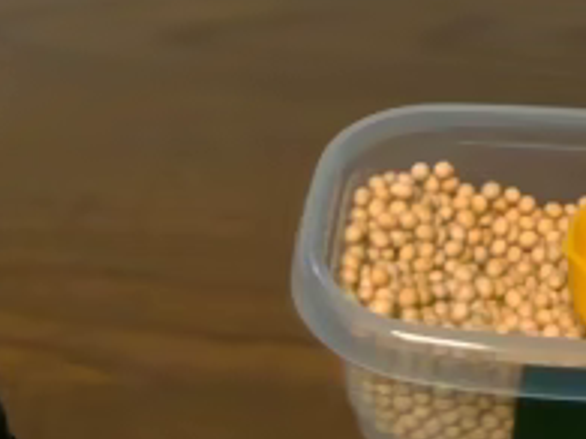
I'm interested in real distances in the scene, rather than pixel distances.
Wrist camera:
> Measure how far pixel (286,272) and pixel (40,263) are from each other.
0.09 metres.
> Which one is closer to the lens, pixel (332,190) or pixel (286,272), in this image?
Pixel (332,190).
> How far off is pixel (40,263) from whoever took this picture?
0.39 metres.
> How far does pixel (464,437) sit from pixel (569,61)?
0.29 metres.
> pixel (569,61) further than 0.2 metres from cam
Yes.
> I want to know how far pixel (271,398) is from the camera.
0.33 metres.
